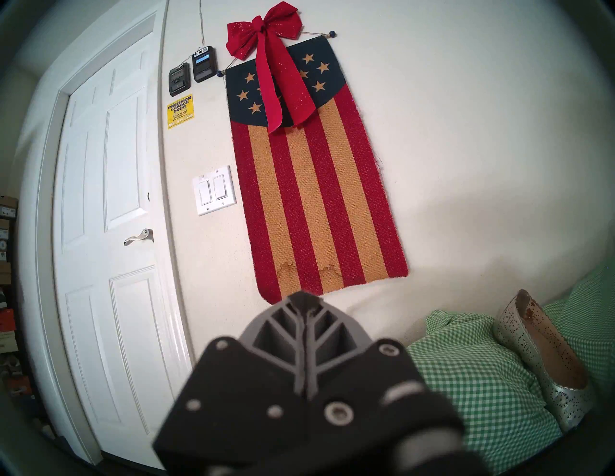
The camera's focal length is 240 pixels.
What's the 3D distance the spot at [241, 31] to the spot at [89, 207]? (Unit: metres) 0.902 metres.
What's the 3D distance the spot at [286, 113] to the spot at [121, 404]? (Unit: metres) 1.178 metres.
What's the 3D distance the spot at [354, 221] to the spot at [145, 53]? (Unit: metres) 1.190 metres.
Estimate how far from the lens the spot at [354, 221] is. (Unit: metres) 0.540 metres.
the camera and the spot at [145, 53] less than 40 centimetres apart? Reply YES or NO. NO.
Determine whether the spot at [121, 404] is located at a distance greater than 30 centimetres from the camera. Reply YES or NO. YES.
